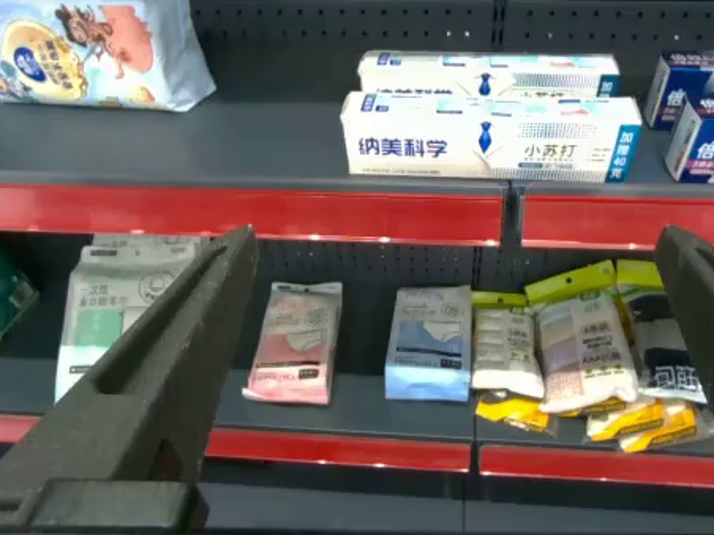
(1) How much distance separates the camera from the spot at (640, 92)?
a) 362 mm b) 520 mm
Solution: b) 520 mm
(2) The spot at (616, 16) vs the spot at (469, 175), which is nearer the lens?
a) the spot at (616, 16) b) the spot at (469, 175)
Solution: b) the spot at (469, 175)
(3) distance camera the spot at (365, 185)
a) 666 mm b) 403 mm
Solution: b) 403 mm
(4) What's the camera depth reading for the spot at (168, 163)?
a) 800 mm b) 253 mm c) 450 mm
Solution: c) 450 mm
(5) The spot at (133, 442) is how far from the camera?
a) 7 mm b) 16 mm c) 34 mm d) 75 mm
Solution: d) 75 mm
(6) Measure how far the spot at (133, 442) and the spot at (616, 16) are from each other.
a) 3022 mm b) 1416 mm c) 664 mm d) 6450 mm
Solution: c) 664 mm
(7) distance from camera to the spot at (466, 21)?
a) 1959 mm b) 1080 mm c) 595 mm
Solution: c) 595 mm
